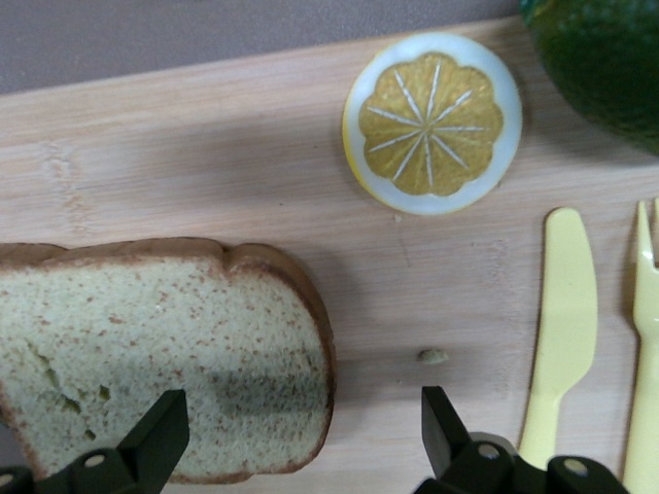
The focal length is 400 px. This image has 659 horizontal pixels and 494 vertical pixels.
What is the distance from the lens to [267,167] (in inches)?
5.60

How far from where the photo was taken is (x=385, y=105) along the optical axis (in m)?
0.129

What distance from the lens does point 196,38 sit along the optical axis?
0.448ft

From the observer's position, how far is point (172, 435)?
13.7cm

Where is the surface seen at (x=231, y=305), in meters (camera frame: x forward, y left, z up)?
(0.147, 0.037, -0.021)

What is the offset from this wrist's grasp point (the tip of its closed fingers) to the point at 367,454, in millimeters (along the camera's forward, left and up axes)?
(24, -28, -38)

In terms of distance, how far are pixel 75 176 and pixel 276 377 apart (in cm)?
10.8

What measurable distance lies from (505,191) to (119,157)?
13.9cm

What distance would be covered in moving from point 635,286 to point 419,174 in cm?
9.4

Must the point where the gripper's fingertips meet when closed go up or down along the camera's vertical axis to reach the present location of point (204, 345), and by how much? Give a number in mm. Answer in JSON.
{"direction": "up", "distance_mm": 22}

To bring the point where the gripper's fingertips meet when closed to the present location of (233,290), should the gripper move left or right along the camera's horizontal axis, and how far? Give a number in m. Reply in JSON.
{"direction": "left", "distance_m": 0.025}

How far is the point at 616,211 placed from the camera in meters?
0.140

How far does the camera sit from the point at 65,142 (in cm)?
14.4

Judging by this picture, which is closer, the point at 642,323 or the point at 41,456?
the point at 642,323

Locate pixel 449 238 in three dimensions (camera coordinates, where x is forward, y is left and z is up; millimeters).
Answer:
(147, -44, 4)

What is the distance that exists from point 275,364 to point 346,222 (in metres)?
0.061

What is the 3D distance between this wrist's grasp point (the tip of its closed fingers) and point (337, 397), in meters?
0.021

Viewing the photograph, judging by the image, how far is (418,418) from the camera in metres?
0.178

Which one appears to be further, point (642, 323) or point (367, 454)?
point (367, 454)

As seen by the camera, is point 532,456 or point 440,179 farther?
point 532,456

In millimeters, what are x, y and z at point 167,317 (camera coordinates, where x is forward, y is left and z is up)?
(152, 63, -26)

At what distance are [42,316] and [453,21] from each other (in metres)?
0.186

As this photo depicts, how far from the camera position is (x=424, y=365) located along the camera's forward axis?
16.8 cm

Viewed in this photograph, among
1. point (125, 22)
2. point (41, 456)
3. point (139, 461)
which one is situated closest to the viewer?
point (139, 461)

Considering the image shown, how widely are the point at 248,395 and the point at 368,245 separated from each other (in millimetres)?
77

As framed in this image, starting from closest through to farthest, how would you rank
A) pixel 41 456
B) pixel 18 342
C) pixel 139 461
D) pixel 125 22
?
pixel 139 461
pixel 125 22
pixel 18 342
pixel 41 456

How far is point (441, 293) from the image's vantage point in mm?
156
